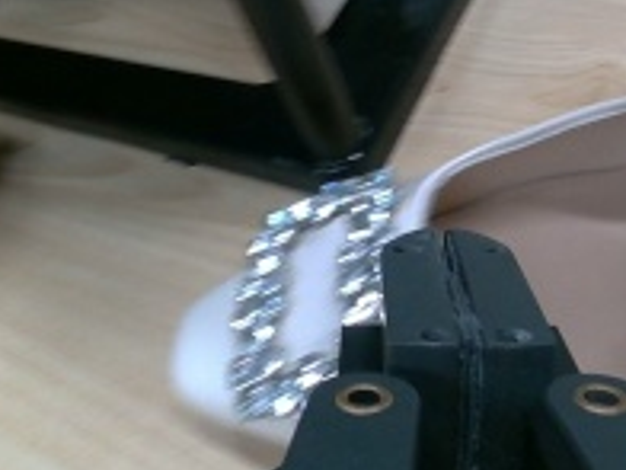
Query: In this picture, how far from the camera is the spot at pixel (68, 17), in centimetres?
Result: 31.4 centimetres.
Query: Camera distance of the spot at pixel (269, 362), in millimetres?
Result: 147 millimetres.
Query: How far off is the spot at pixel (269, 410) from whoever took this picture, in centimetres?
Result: 14.2 centimetres.
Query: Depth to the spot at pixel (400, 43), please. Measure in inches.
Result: 8.8 inches.
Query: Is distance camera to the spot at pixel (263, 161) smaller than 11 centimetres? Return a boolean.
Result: False
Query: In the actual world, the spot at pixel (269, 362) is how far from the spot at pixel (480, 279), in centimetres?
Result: 6.9 centimetres.
